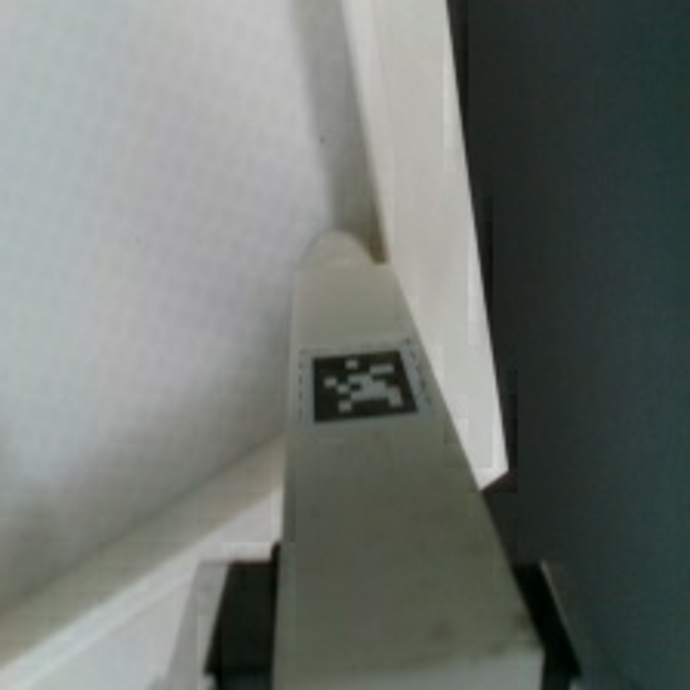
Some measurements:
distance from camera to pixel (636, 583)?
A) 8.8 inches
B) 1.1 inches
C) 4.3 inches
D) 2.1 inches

A

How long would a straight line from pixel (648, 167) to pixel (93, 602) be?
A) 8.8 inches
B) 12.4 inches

A

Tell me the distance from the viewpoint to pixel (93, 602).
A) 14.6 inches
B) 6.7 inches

B

